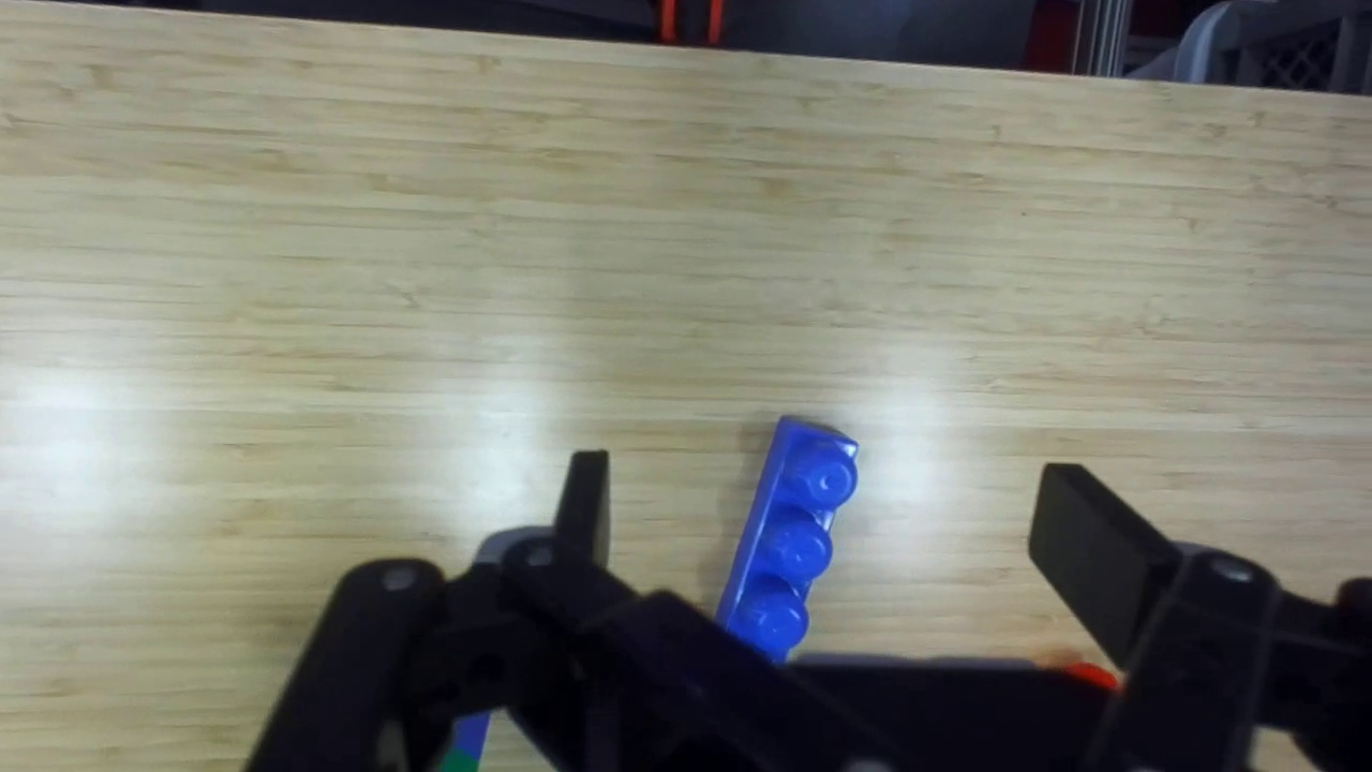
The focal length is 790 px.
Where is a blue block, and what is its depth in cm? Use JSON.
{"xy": [807, 484], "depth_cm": 32.0}
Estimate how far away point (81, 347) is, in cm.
30.7
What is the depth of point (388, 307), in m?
0.318
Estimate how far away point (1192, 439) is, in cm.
37.2
